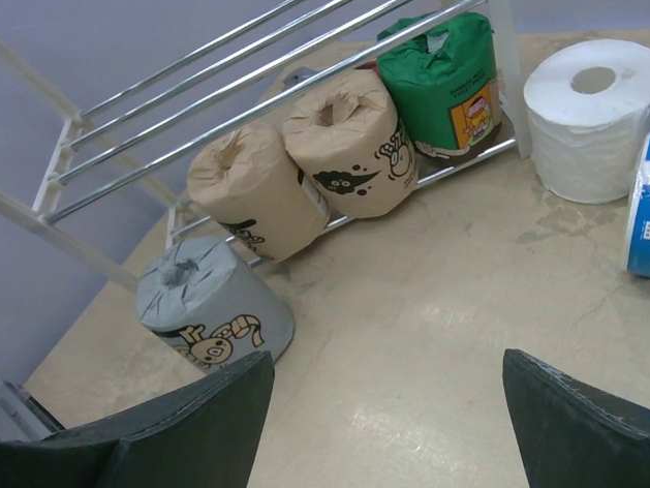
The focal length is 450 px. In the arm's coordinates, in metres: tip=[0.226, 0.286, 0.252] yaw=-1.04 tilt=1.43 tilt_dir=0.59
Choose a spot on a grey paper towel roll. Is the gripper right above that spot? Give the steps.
Grey paper towel roll: at (211, 309)
Spot straight below the gripper: below the image
Offset right in the image ≈ -0.204 m
Offset up in the image ≈ 0.132 m
Image right, in the arm's axes = (cos(yaw), sin(yaw)) = (cos(-1.04), sin(-1.04)) = (0.506, -0.862)
Image up, in the arm's axes = (-sin(yaw), cos(yaw)) = (0.862, 0.506)
Move = offset right * image right + offset up * image up = -0.204 * (0.506, -0.862) + 0.132 * (0.862, 0.506) = (0.011, 0.243) m
Target = tip + move = (0.226, 0.286) + (0.011, 0.243) = (0.237, 0.529) m
Distance to move = sqrt(0.011^2 + 0.243^2) = 0.243 m
Lined up (within 0.02 m)? 0.243 >= 0.02, so no
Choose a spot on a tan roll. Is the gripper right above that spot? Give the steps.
Tan roll: at (348, 146)
Spot straight below the gripper: below the image
Offset right in the image ≈ -0.074 m
Offset up in the image ≈ 0.260 m
Image right, in the arm's axes = (cos(yaw), sin(yaw)) = (cos(-1.04), sin(-1.04)) = (0.506, -0.862)
Image up, in the arm's axes = (-sin(yaw), cos(yaw)) = (0.862, 0.506)
Move = offset right * image right + offset up * image up = -0.074 * (0.506, -0.862) + 0.260 * (0.862, 0.506) = (0.187, 0.195) m
Target = tip + move = (0.226, 0.286) + (0.187, 0.195) = (0.413, 0.481) m
Distance to move = sqrt(0.187^2 + 0.195^2) = 0.270 m
Lined up (within 0.02 m)? 0.270 >= 0.02, so no
